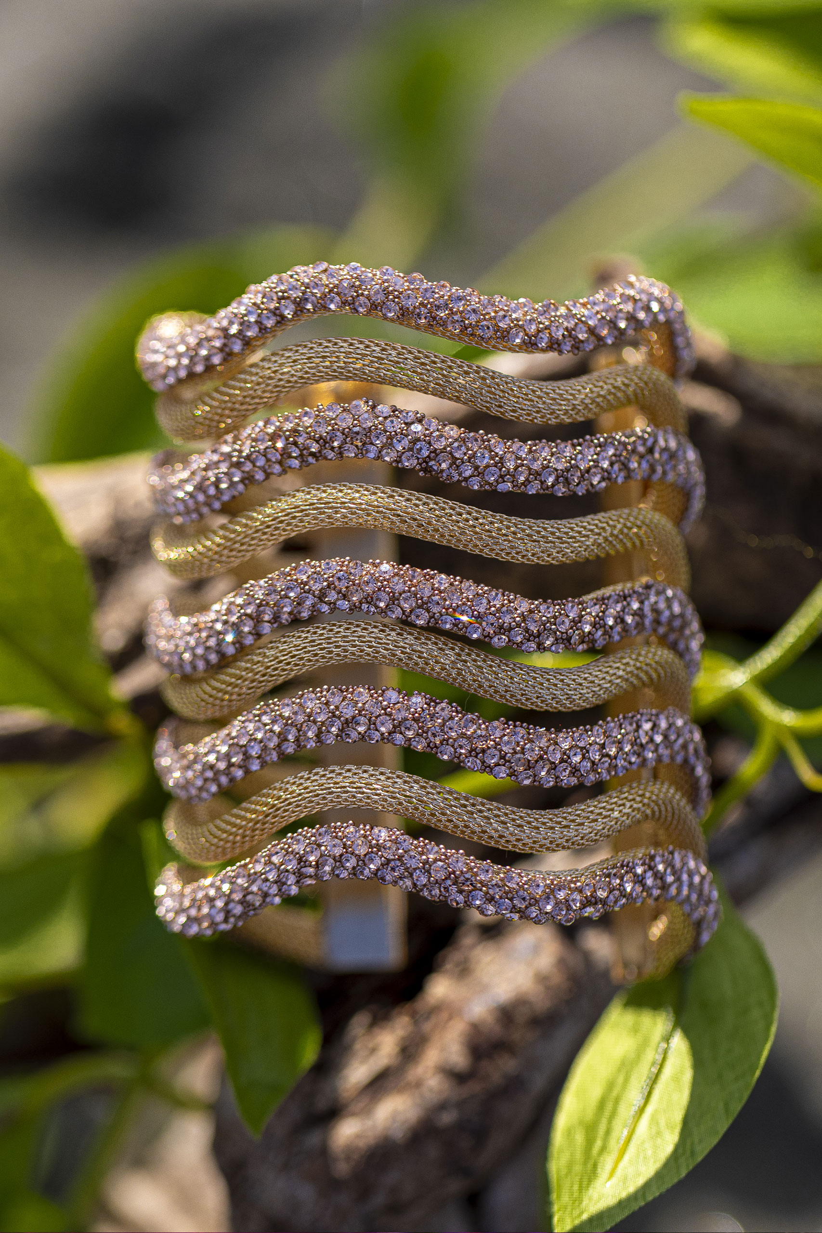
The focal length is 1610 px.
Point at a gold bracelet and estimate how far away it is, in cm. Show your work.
Position in the image: (429, 603)
Endpoints: (340, 268), (513, 914)
Apparent size = sqrt((513 - 340)**2 + (914 - 268)**2) = 669 px
True size ~ 7.3 cm
Distance = focal length * true size / apparent size = 1610 * 7.3 / 669 = 17.6 cm
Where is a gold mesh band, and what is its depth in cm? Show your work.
Position in the image: (432, 810)
Endpoints: (165, 814), (694, 818)
Apparent size = sqrt((694 - 165)**2 + (818 - 814)**2) = 529 px
True size ~ 5.8 cm
Distance = focal length * true size / apparent size = 1610 * 5.8 / 529 = 17.7 cm
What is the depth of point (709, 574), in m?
0.238
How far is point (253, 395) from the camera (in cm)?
17.5
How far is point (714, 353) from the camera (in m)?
0.230
